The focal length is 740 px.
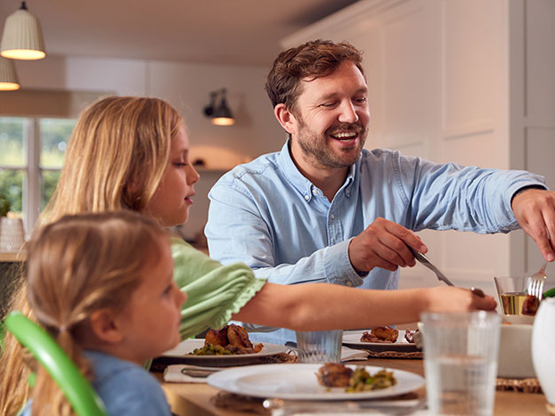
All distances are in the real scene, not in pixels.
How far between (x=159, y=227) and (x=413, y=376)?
38 centimetres

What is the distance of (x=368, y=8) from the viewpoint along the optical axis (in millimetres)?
5030

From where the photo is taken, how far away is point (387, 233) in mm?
1364

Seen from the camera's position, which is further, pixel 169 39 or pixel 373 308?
pixel 169 39

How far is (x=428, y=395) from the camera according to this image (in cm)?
79

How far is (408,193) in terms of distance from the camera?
2020 millimetres

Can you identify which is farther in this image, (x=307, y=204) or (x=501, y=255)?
(x=501, y=255)

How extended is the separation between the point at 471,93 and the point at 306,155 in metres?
2.35

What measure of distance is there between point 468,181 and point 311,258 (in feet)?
1.91

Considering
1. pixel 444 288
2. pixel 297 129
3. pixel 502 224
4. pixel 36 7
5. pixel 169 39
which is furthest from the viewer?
pixel 169 39

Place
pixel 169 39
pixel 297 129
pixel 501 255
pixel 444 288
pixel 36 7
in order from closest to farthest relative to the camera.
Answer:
pixel 444 288
pixel 297 129
pixel 501 255
pixel 36 7
pixel 169 39

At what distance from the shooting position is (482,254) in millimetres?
3990

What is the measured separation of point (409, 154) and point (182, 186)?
355 centimetres

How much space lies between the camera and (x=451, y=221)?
6.49 feet

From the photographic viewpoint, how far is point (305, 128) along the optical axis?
81.8 inches

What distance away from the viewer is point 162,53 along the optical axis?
7594 mm

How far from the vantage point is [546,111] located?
153 inches

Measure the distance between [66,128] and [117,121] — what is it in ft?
22.8

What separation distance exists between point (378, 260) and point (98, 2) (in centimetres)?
486

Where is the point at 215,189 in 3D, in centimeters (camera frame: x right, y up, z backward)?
(-16, 5, -195)

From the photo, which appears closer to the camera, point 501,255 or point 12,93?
point 501,255

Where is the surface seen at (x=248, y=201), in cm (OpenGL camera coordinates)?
(-7, 2, -188)

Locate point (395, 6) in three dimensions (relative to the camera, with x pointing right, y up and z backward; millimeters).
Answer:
(762, 1305, -4805)
